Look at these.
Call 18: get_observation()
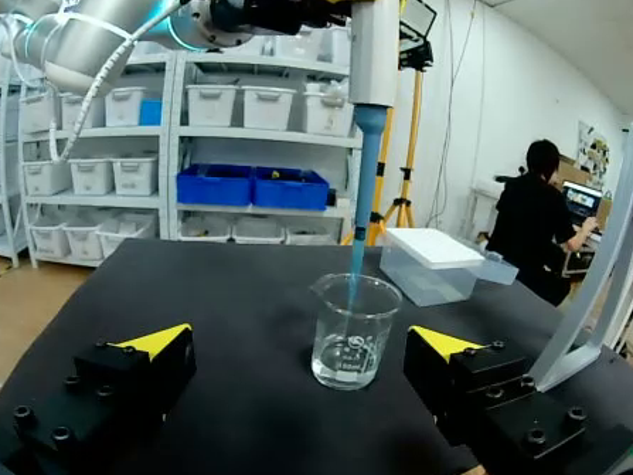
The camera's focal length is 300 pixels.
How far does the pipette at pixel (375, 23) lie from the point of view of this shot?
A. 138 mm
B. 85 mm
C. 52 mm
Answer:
A
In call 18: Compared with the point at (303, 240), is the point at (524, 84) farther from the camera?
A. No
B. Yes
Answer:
B
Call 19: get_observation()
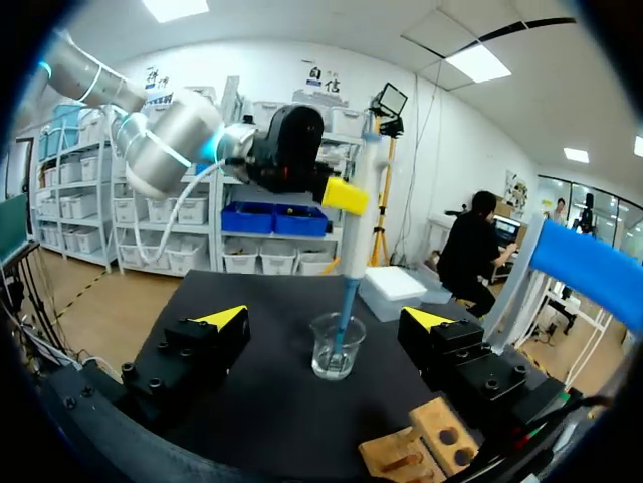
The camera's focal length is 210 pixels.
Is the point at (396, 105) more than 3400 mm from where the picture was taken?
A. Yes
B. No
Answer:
B
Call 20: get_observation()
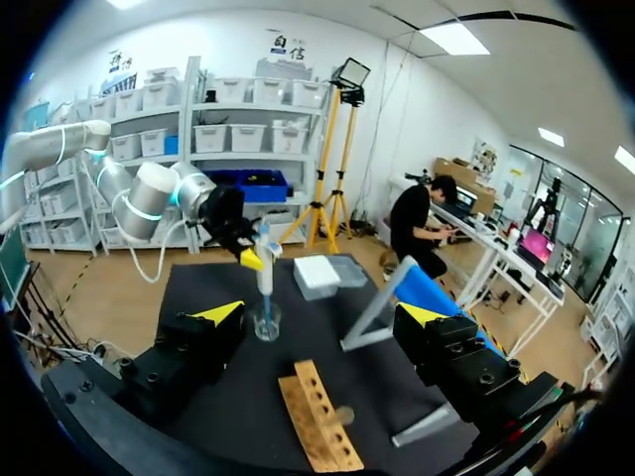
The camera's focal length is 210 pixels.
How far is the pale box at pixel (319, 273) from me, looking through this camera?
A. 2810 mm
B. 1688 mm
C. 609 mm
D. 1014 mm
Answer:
C
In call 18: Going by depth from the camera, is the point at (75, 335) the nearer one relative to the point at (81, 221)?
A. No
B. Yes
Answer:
B
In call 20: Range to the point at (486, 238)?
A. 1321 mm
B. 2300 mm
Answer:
A
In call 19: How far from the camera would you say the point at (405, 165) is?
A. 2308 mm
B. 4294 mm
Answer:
A
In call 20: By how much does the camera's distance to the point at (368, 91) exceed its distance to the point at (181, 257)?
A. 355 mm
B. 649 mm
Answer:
A
